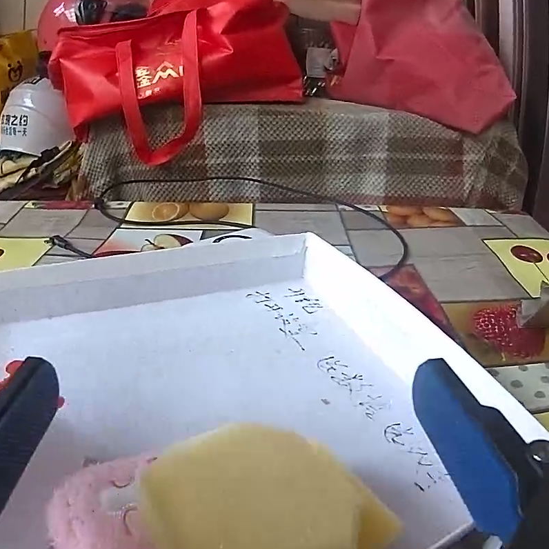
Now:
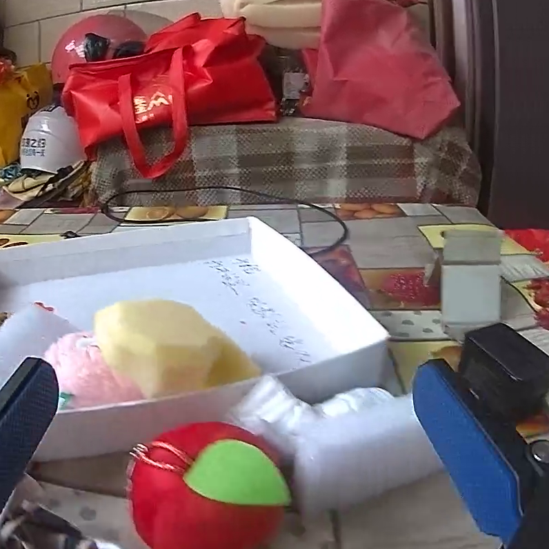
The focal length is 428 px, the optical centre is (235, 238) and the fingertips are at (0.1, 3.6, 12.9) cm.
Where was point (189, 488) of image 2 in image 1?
out of view
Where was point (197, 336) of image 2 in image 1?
[334, 517]
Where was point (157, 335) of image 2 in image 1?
[270, 535]
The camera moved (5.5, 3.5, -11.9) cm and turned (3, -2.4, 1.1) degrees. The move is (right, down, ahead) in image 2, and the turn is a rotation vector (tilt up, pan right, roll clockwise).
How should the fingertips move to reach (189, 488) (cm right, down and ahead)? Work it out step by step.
In image 1: out of view, so can't triangulate
Depth ≈ 13.9 cm
Right of the camera ≈ -1.7 cm
Down from the camera ≈ 9.3 cm
Offset = (right, down, depth) − fingertips = (-1.7, 9.3, 13.9) − (0.1, 3.6, 12.9) = (-1.8, 5.7, 1.0) cm
If I closed now, would that point be between the fingertips? no
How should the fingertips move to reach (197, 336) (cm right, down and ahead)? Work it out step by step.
In image 1: (334, 517)
Lens distortion: too large to triangulate
Depth ≈ 21.7 cm
Right of the camera = (x − centre x) × depth ÷ focal length = (197 − 235) × 21.7 ÷ 428 = -1.9 cm
Down from the camera = (y − centre y) × depth ÷ focal length = (336 − 238) × 21.7 ÷ 428 = 5.0 cm
Offset = (right, down, depth) − fingertips = (-1.9, 5.0, 21.7) − (0.1, 3.6, 12.9) = (-2.0, 1.4, 8.8) cm
If I closed now, would that point be between the fingertips? no
